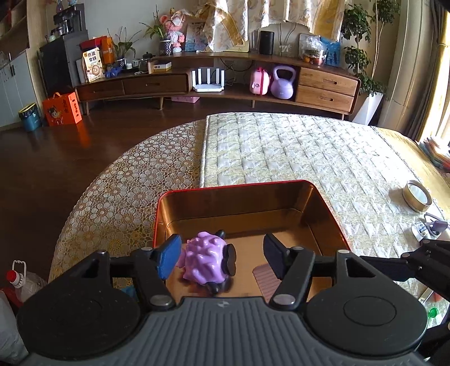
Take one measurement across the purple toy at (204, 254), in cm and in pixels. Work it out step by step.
Real size ≈ 5.4 cm
Opposite edges: (186, 244), (235, 272)
Size in the image = √((235 − 186)² + (272 − 244)²) = 56 px
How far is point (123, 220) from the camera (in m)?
0.272
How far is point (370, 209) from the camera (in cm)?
28.6
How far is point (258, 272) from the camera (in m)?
0.208
